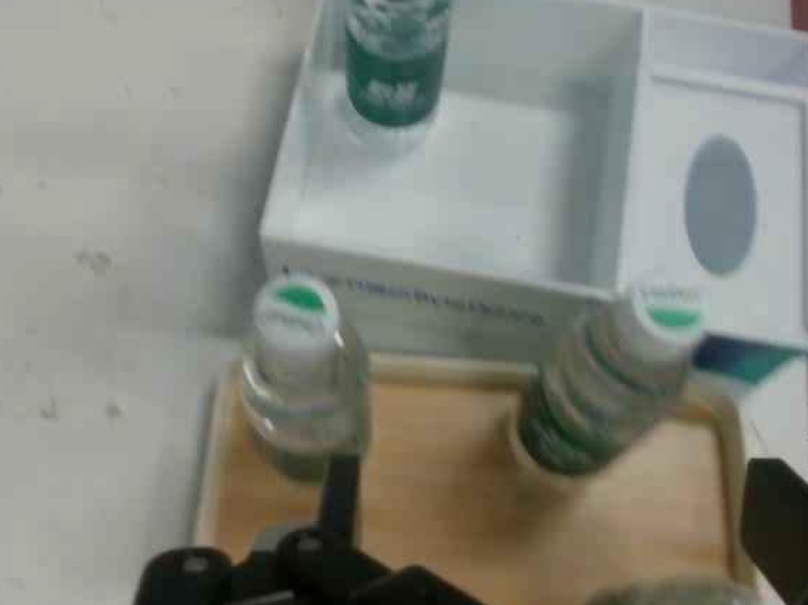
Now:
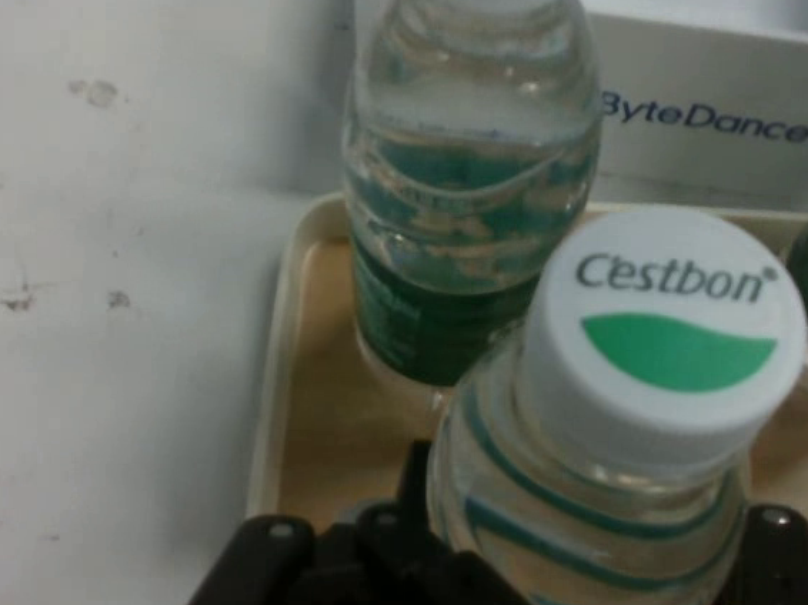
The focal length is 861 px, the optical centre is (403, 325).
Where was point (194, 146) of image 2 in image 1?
[162, 302]
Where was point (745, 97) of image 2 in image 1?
[501, 302]
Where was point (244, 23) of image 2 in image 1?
[196, 210]
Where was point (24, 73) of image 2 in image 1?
[46, 246]
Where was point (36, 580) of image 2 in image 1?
[65, 591]
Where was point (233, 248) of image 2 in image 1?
[187, 376]
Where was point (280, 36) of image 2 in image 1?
[221, 220]
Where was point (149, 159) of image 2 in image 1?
[131, 311]
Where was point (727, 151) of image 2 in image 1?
[499, 323]
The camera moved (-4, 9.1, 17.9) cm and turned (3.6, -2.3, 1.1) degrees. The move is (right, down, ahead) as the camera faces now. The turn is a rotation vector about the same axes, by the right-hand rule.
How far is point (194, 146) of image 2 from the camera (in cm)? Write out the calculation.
Same point in image 1: (162, 302)
Lens distortion: small
Without the rotation = (162, 302) rotated by (-3.6, 2.3, -1.1) degrees = (199, 360)
Disparity in y = 360 - 146 = 214 px
Pixels from centre = 360 - 325 = 35 px
Depth = (focal length * move down - pixels from centre * move ahead) / disparity = (861 * 9.1 - 35 * 17.9) / 214 = (7835.1 - 626.5) / 214 = 7208.6 / 214 = 33.7 cm
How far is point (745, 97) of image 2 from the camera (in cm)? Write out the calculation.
Same point in image 1: (501, 302)
Lens distortion: small
Without the rotation = (501, 302) rotated by (-3.6, 2.3, -1.1) degrees = (536, 354)
Disparity in y = 354 - 97 = 257 px
Pixels from centre = 354 - 325 = 29 px
Depth = (focal length * move down - pixels from centre * move ahead) / disparity = (861 * 9.1 - 29 * 17.9) / 257 = (7835.1 - 519.1) / 257 = 7316 / 257 = 28.5 cm
